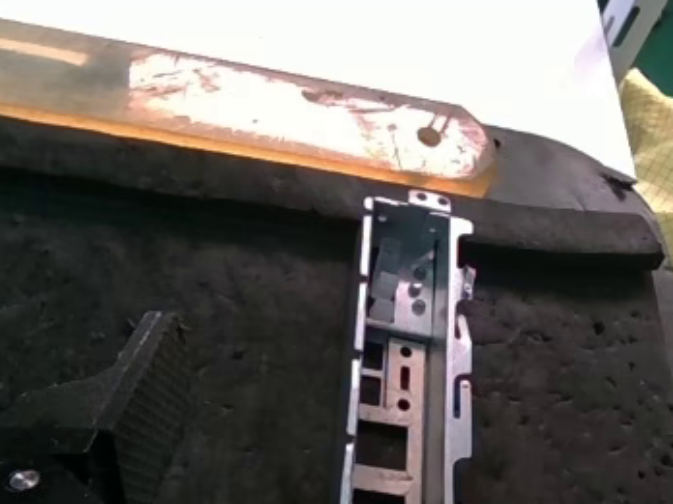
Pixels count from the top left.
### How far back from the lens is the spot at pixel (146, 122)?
About 28.7 cm.

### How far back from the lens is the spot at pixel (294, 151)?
About 29.4 cm.

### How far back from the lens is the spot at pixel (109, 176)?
About 26.6 cm.

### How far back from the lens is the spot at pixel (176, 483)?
About 21.8 cm.

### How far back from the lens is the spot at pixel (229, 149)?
About 28.9 cm.

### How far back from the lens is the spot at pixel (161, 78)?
About 30.4 cm.

